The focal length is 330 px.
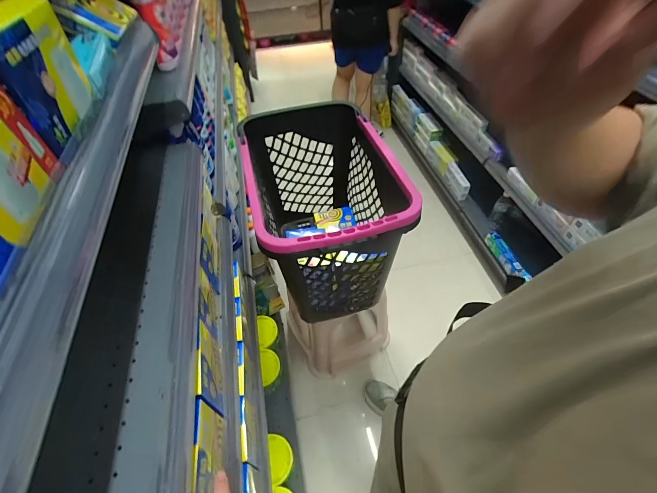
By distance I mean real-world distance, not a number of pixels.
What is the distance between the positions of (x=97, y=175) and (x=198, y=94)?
0.716 metres

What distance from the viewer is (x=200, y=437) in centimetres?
46.5

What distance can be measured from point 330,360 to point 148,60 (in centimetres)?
119.1

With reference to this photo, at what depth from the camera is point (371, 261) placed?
0.837 meters

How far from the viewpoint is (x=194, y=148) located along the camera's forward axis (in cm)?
72.0

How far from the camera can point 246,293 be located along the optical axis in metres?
1.105

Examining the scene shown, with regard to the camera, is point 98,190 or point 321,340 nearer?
point 98,190

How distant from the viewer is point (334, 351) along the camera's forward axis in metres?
1.386

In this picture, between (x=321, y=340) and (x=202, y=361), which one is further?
(x=321, y=340)

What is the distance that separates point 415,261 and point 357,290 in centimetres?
93.1

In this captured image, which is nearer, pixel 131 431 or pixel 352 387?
pixel 131 431

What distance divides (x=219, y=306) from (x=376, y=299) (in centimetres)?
47.5

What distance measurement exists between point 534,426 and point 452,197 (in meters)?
1.735

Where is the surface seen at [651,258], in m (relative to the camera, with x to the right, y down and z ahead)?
(0.199, 0.007, 0.203)

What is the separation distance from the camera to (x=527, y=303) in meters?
0.277

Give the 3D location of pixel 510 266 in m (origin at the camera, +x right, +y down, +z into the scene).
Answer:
(0.814, 0.090, 1.482)

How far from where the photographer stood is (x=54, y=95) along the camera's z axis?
284 millimetres

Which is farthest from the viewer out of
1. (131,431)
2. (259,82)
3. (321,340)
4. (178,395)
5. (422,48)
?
(259,82)

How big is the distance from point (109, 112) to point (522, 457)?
0.493 m

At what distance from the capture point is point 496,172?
1532mm

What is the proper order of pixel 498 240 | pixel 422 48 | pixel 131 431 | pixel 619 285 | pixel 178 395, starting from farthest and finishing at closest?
pixel 422 48
pixel 498 240
pixel 178 395
pixel 131 431
pixel 619 285

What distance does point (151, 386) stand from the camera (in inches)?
15.88

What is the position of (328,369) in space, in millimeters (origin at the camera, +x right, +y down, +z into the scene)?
(-2, 511, 1373)
